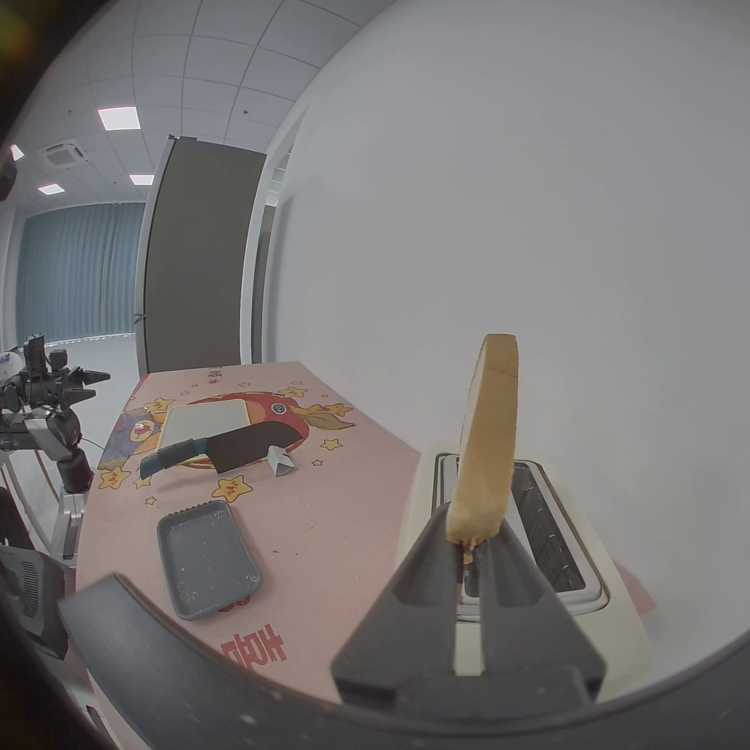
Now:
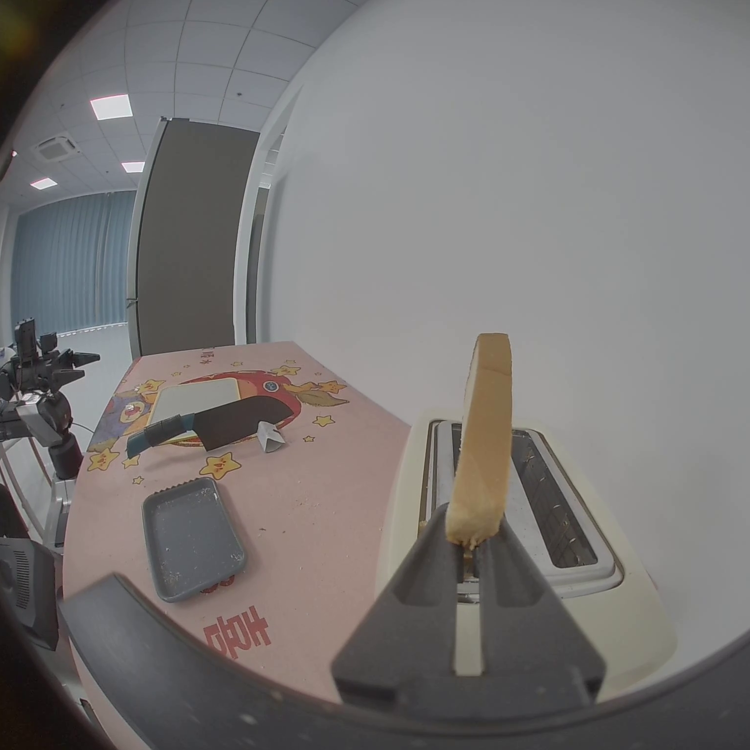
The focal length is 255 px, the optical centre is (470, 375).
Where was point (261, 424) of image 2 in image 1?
[271, 448]
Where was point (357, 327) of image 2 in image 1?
[363, 352]
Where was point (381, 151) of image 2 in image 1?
[385, 180]
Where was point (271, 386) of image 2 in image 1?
[279, 408]
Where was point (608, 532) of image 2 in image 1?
[597, 559]
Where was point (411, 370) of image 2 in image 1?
[417, 396]
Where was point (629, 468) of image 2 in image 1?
[626, 493]
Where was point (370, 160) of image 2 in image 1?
[374, 187]
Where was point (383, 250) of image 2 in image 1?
[389, 278]
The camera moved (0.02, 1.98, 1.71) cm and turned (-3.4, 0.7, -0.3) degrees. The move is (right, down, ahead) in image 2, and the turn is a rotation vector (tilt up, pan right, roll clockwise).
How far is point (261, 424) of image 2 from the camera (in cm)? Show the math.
Same point in image 1: (271, 448)
Lens distortion: too large to triangulate
Depth by eye ≈ 33.9 cm
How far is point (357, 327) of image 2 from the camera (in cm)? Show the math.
Same point in image 1: (363, 352)
Lens distortion: small
Corrected for the turn = (363, 352) rotated by (3.4, -0.7, 0.3) degrees = (359, 336)
Shift in y = 336 − 327 = 9 px, too small to triangulate
Depth by eye ≈ 56.3 cm
